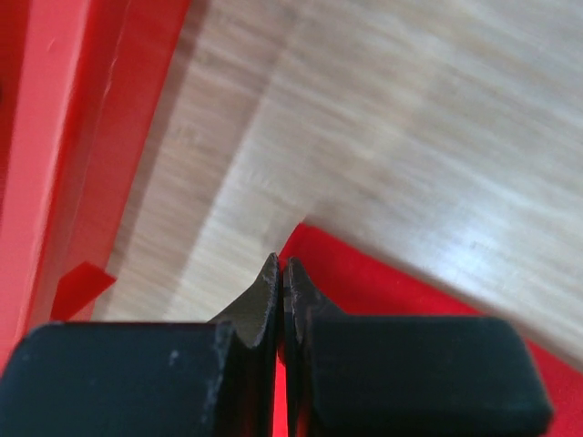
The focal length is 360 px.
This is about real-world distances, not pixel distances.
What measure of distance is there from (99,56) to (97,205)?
8.3 cm

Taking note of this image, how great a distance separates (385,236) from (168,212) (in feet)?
0.348

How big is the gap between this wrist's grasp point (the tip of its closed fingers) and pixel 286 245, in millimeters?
22

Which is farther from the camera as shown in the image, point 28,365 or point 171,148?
point 171,148

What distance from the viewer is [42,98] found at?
0.082 meters

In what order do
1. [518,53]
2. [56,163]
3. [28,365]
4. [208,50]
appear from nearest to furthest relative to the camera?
[28,365]
[56,163]
[518,53]
[208,50]

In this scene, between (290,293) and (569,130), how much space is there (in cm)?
12.1

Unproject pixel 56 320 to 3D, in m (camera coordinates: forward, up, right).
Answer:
(0.149, -0.042, -0.100)

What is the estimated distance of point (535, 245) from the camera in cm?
14.9

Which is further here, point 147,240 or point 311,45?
point 147,240

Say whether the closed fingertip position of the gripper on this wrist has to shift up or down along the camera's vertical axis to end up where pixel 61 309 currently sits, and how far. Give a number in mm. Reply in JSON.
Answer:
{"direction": "down", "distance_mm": 20}

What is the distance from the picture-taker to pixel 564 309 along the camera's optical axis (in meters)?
0.157

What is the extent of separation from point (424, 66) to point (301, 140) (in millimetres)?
55

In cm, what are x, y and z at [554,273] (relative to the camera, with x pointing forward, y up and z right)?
(15.2, -2.3, 11.3)

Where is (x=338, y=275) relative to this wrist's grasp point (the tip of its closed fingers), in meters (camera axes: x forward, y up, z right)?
(0.020, -0.008, 0.025)

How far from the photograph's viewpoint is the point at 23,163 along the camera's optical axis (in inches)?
3.52

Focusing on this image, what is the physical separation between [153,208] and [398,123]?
0.122 meters

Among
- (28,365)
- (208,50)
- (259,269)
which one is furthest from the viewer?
(259,269)

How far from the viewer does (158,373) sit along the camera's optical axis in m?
0.031

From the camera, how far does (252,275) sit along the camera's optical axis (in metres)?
0.182

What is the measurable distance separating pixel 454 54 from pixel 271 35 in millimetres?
69

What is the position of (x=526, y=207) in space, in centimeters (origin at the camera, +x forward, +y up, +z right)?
(14.5, 0.5, 9.6)

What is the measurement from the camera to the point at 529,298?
0.518 feet

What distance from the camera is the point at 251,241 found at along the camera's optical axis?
0.175 meters

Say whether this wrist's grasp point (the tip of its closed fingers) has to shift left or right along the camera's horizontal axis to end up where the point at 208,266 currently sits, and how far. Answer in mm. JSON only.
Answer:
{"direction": "left", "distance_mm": 40}

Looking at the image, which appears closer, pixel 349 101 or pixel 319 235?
pixel 349 101

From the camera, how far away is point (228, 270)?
184 mm
